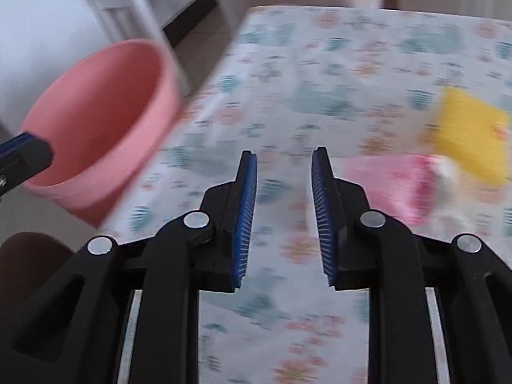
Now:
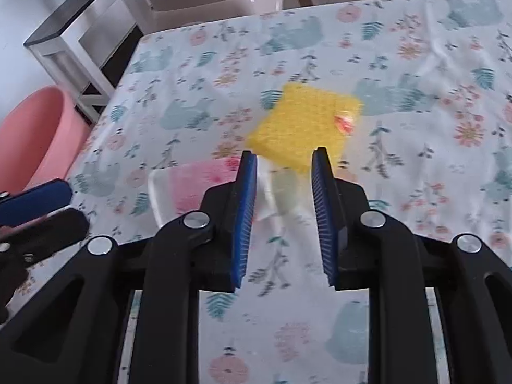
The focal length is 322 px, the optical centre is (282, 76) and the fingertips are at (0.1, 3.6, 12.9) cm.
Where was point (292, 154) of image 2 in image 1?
[479, 159]
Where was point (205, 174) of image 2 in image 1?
[387, 168]
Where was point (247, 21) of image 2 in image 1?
[385, 15]
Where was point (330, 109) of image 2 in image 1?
[486, 119]
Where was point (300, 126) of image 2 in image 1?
[469, 130]
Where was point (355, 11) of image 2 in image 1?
[491, 28]
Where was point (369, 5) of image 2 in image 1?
[502, 25]
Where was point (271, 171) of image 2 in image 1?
[458, 173]
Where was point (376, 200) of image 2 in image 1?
out of view
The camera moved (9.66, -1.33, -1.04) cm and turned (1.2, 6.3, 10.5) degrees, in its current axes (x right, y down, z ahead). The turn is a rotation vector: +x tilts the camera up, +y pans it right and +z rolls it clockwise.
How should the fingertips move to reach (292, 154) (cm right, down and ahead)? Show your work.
In image 1: (479, 159)
Lens distortion: too large to triangulate
Depth ≈ 18.8 cm
Right of the camera = (x - centre x) × depth / focal length = (292 - 282) × 18.8 / 322 = 0.6 cm
Down from the camera = (y - centre y) × depth / focal length = (154 - 76) × 18.8 / 322 = 4.6 cm
Offset = (right, down, depth) - fingertips = (0.6, 4.6, 18.8) - (0.1, 3.6, 12.9) = (0.5, 1.0, 5.9) cm
Would closing now pinch that exact spot? no
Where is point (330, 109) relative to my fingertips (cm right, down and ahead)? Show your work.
In image 1: (486, 119)
Lens distortion: too large to triangulate
Depth ≈ 21.5 cm
Right of the camera = (x - centre x) × depth / focal length = (330 - 282) × 21.5 / 322 = 3.2 cm
Down from the camera = (y - centre y) × depth / focal length = (109 - 76) × 21.5 / 322 = 2.2 cm
Offset = (right, down, depth) - fingertips = (3.2, 2.2, 21.5) - (0.1, 3.6, 12.9) = (3.1, -1.4, 8.6) cm
Would closing now pinch that exact spot? no
